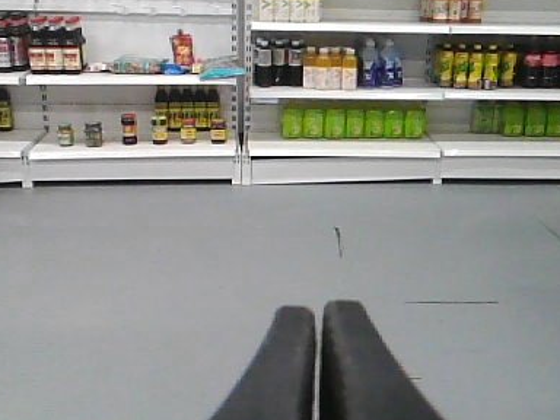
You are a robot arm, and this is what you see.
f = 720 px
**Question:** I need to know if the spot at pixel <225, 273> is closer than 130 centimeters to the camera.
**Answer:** no

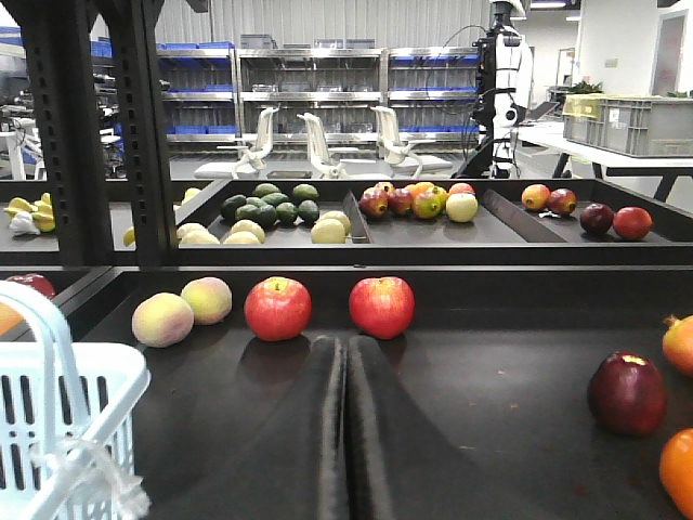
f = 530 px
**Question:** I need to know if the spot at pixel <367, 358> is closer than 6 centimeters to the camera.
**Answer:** no

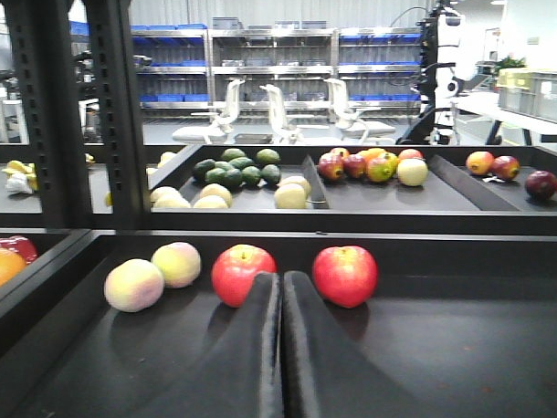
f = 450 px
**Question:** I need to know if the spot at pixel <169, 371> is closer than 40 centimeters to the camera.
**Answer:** no

